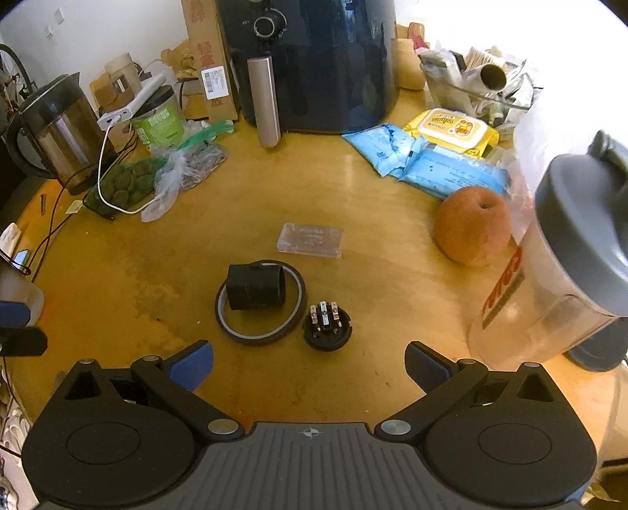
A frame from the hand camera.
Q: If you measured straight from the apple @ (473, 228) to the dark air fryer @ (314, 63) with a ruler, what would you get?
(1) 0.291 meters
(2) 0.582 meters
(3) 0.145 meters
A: 1
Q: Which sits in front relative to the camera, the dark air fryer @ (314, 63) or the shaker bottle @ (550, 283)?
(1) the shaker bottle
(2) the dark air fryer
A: 1
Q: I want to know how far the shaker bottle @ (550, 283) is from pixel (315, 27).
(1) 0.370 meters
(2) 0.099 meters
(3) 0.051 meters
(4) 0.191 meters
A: 1
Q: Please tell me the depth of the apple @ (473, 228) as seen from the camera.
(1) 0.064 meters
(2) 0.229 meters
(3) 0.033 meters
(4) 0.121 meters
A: 2
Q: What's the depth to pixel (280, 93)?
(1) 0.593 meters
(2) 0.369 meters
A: 2
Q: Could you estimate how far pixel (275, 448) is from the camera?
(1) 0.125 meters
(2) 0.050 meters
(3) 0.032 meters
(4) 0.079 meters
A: 2
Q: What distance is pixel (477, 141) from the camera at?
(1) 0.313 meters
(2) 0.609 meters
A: 1
